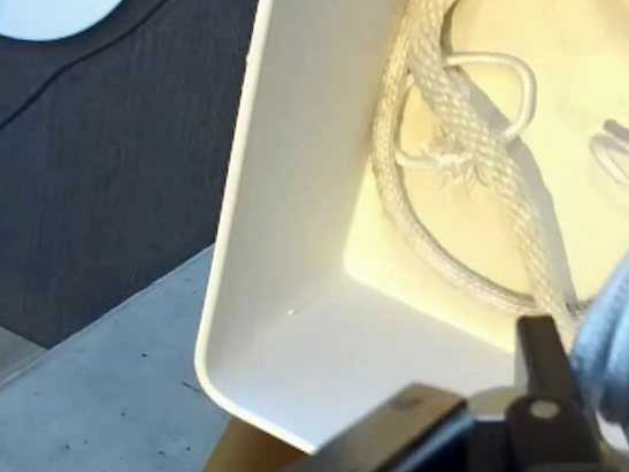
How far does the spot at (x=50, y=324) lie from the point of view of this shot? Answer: 189.7 cm
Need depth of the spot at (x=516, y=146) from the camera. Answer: 49.0 cm
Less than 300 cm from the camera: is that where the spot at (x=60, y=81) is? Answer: yes
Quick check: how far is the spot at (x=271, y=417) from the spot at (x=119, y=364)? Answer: 45.8 cm
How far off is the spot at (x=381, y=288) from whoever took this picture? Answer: 56.3 cm
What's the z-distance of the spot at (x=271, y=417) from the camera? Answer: 44.7 cm
